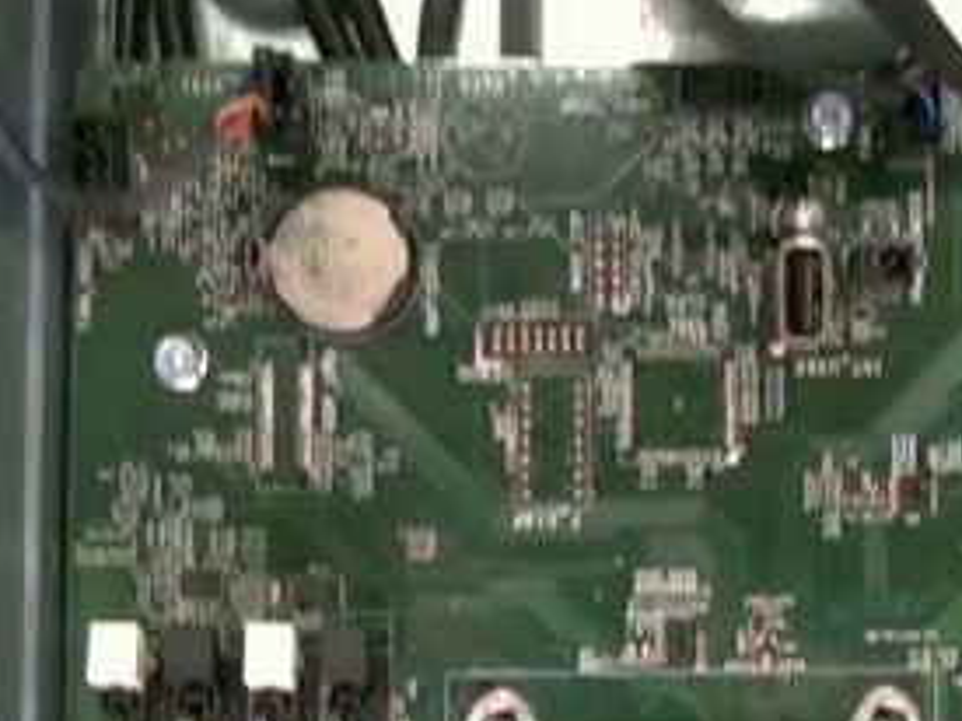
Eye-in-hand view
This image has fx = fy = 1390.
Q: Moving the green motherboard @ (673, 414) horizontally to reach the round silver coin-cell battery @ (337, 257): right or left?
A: left
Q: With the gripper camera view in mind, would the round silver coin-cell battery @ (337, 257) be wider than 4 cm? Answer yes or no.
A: no
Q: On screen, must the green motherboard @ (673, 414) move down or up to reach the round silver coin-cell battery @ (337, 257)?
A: up
